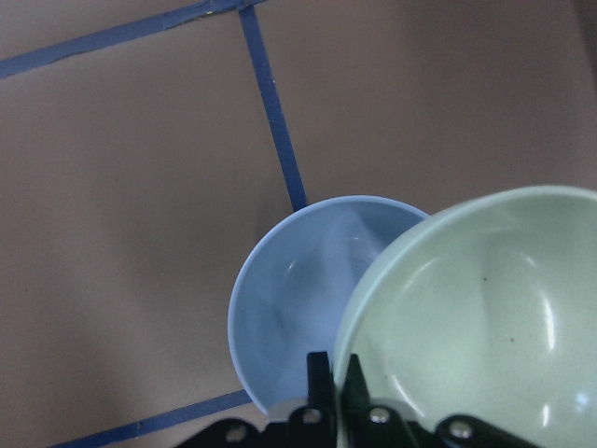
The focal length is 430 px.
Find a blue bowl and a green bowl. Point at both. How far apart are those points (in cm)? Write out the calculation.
Blue bowl: pixel (290, 308), depth ≈ 27.6 cm
Green bowl: pixel (485, 308), depth ≈ 19.2 cm
Gap in the image plane ≈ 9.0 cm
Depth gap = 27.6 − 19.2 = 8.4 cm
Total distance = √(gap in the image plane² + depth gap²) = √(9.0² + 8.4²) = 12.3 cm
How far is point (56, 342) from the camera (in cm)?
27.8
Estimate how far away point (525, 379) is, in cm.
19.2
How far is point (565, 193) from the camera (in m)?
0.15
